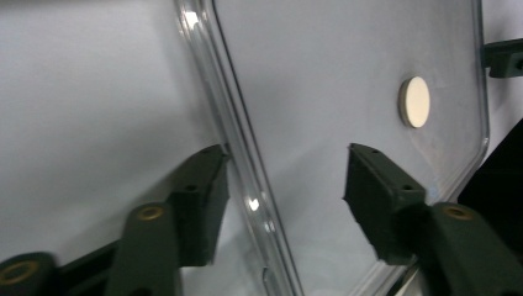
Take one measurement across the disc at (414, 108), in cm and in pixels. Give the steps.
True size: about 3.5 cm
Endpoints: (414, 77), (414, 127)
Apparent size = 127 - 77 = 50 px
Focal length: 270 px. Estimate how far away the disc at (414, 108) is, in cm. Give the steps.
Distance from the camera = focal length * true size / apparent size = 270 * 3.5 / 50 = 18.9 cm
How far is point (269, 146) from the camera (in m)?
0.118
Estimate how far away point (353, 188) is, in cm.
9.5
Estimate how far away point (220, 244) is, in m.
0.106
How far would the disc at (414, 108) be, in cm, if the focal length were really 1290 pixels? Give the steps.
Distance from the camera = focal length * true size / apparent size = 1290 * 3.5 / 50 = 90.3 cm
